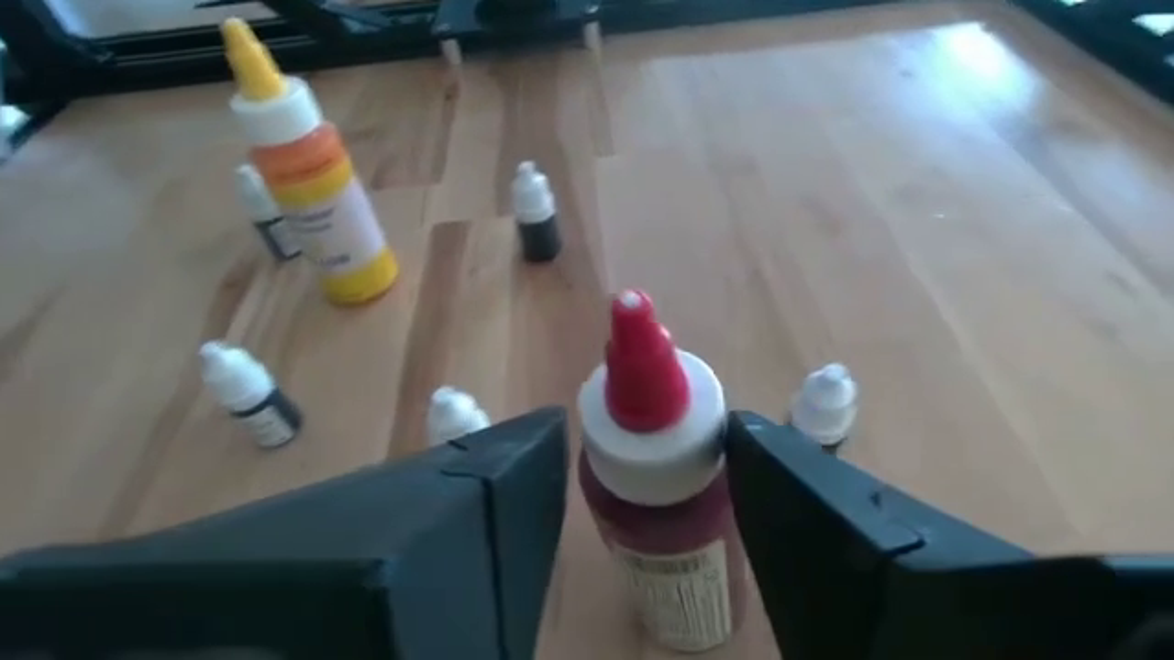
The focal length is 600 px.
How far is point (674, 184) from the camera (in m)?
0.323
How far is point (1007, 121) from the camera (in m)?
0.335
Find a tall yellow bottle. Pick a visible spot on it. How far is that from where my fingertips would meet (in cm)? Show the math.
Where the fingertips would meet: pixel (656, 433), depth ≈ 10.9 cm
Tall yellow bottle: pixel (299, 154), depth ≈ 22.5 cm
Ahead = object depth - fingertip depth = 22.5 - 10.9 = 11.6 cm
Right of the fingertips ≈ -12.5 cm
Down from the fingertips ≈ -8.6 cm
Total distance = sqrt(ahead^2 + right^2 + down^2) = sqrt(11.6^2 + (-12.5)^2 + (-8.6)^2) = 19.1 cm
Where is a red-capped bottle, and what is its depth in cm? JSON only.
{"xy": [650, 395], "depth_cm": 9.7}
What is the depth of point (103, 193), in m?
0.369
